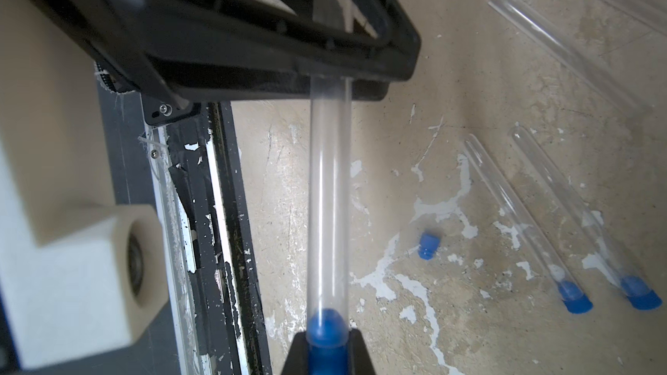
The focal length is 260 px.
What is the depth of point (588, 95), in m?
0.215
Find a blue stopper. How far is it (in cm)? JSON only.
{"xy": [326, 326], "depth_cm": 8.4}
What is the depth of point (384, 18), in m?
0.082
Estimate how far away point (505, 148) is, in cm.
23.0
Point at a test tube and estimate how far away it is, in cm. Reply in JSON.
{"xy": [577, 303], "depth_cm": 20.6}
